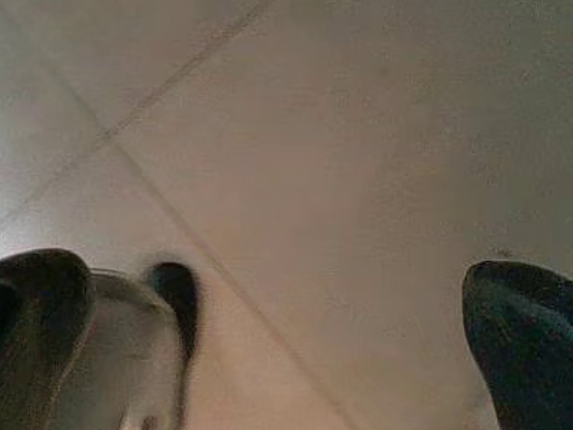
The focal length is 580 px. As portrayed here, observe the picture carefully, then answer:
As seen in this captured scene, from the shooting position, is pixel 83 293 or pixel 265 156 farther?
pixel 265 156

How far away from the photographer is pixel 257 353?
61.6 centimetres

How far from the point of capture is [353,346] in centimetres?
62.8

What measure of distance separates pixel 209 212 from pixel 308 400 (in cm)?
22.8

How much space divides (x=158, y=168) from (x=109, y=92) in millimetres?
94

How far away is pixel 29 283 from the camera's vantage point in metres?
0.07

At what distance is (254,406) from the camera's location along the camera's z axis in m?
0.62

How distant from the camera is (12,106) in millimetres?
585

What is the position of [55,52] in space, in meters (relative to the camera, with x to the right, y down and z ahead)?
(-0.241, -0.170, 0.592)

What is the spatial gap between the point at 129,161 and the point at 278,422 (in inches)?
12.62

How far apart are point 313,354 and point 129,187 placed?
26.4 centimetres

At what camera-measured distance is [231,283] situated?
61.2cm

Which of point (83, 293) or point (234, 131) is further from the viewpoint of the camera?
point (234, 131)

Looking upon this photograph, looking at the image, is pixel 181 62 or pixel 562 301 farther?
pixel 181 62

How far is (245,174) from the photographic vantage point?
24.09 inches

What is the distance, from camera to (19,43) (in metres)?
0.59

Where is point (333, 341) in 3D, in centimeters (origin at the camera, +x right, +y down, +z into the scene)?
(4.9, 13.6, 62.5)

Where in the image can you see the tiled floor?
[348, 118]
